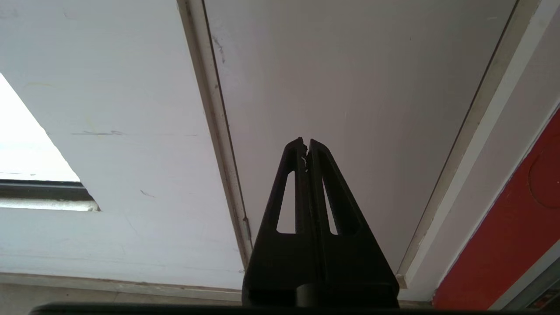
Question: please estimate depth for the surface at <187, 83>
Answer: Roughly 551 mm from the viewpoint.

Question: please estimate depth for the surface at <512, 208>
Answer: Roughly 611 mm from the viewpoint.

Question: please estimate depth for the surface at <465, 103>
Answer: Roughly 555 mm from the viewpoint.

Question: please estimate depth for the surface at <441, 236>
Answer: Roughly 780 mm from the viewpoint.

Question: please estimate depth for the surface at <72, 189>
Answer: Roughly 887 mm from the viewpoint.

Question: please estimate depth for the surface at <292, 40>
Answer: Roughly 508 mm from the viewpoint.

